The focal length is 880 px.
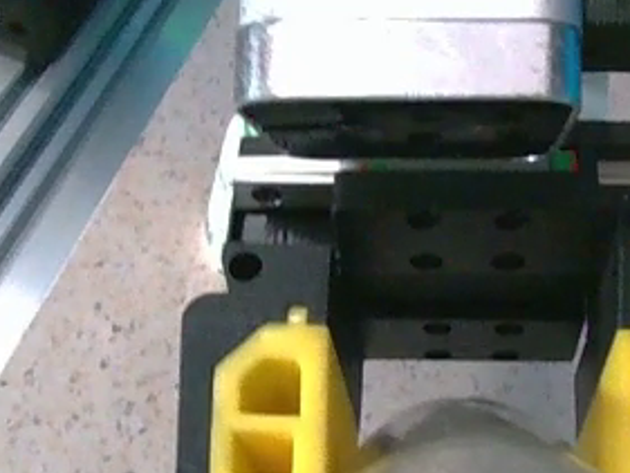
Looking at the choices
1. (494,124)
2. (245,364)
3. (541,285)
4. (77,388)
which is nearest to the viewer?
(494,124)

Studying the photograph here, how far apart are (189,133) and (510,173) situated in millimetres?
301

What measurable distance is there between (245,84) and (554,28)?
3.6 centimetres

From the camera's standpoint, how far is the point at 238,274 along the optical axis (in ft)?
0.538

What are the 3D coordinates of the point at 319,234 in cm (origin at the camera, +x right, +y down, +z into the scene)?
(0.1, 0.0, 16.8)

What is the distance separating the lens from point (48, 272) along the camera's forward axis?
39.2cm

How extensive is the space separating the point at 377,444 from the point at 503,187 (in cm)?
5.1

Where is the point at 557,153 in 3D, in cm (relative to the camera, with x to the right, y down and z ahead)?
(4.5, -1.6, 16.1)

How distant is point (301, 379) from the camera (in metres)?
0.151

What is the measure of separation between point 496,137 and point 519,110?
0.016 m

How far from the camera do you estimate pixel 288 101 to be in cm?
10.3

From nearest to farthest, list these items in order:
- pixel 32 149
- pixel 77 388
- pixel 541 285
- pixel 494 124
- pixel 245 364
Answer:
pixel 494 124, pixel 245 364, pixel 541 285, pixel 77 388, pixel 32 149

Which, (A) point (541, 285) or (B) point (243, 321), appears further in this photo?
(A) point (541, 285)

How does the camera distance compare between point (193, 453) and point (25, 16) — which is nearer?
point (193, 453)

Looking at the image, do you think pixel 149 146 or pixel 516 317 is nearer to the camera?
pixel 516 317

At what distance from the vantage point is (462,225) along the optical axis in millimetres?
160

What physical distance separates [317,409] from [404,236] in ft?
0.122

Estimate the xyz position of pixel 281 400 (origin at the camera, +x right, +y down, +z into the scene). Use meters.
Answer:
(-0.006, 0.029, 0.158)

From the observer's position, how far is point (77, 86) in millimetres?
446

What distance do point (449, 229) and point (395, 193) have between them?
0.012 metres

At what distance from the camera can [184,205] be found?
1.377 ft

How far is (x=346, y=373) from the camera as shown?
17.1cm

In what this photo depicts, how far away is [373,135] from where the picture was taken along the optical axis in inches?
4.74
